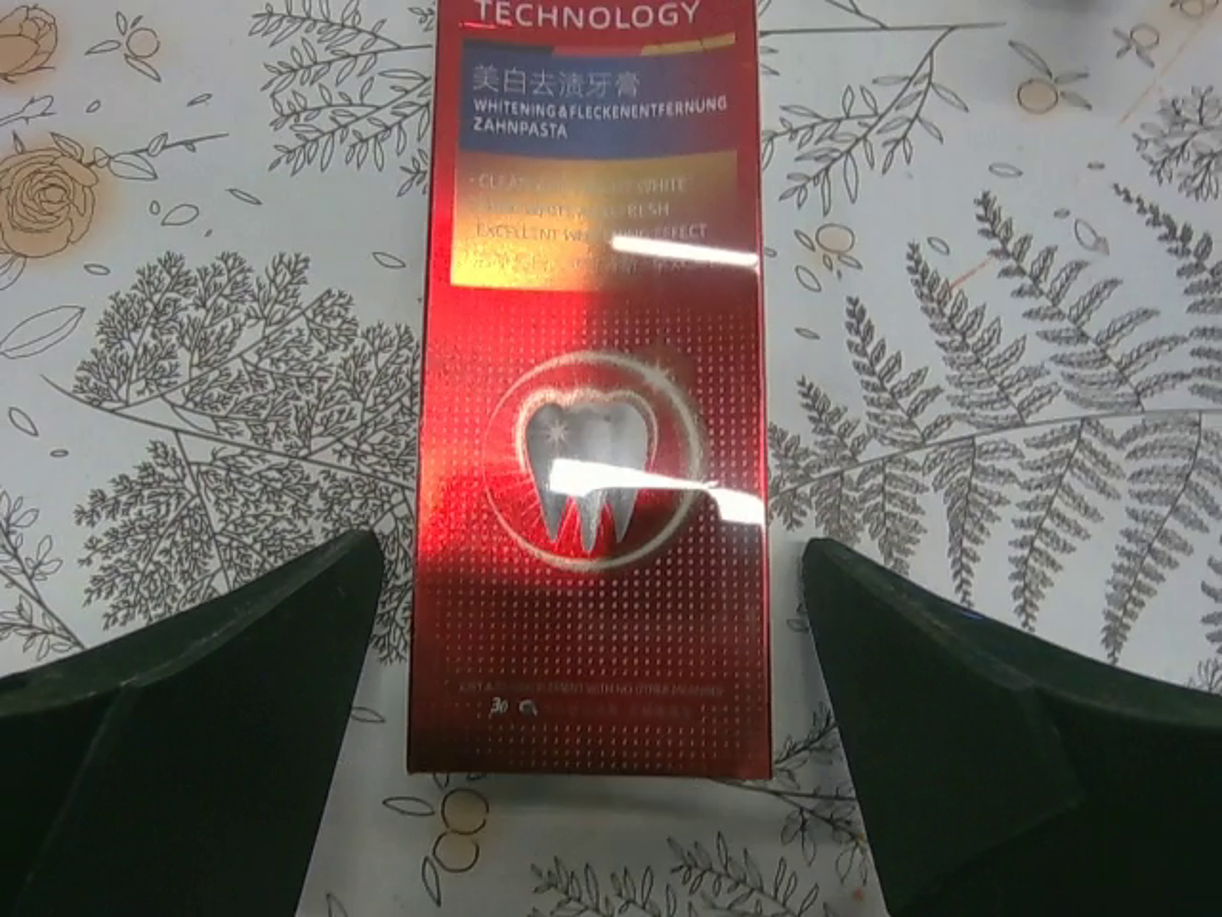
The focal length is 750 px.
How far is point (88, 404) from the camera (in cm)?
16.3
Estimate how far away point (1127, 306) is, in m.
0.16
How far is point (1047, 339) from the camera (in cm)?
15.7
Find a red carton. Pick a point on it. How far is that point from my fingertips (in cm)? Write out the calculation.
Where the fingertips would meet: at (589, 556), depth ≈ 14.9 cm
Red carton: at (592, 625), depth ≈ 11.5 cm
Ahead = object depth - fingertip depth = 11.5 - 14.9 = -3.4 cm
Right of the fingertips ≈ 0.1 cm
Down from the fingertips ≈ 0.6 cm
Total distance = sqrt(ahead^2 + right^2 + down^2) = sqrt((-3.4)^2 + 0.1^2 + 0.6^2) = 3.5 cm
